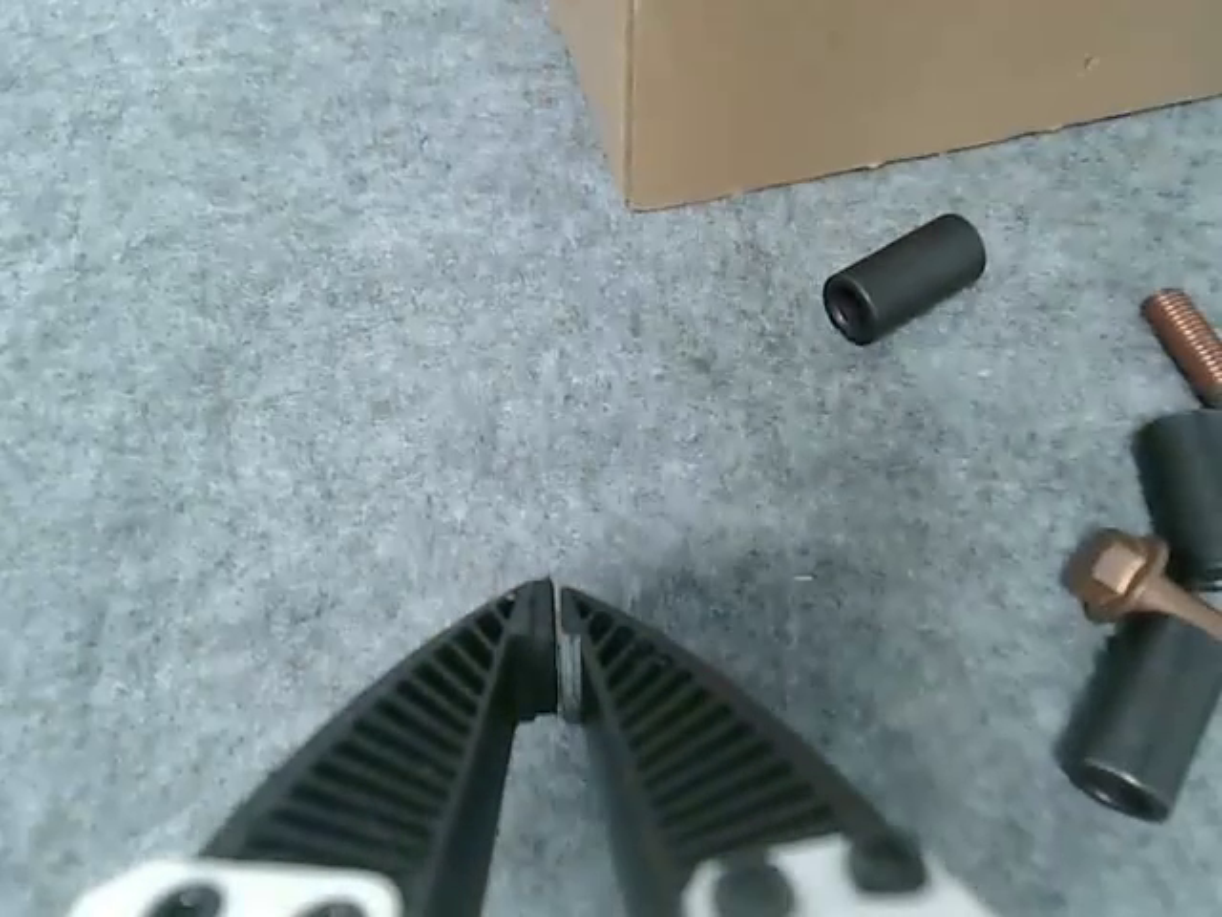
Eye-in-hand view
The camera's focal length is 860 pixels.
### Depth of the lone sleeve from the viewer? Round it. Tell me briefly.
Roughly 20 cm from the viewpoint.

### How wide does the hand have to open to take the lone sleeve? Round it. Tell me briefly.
Maybe 2 cm.

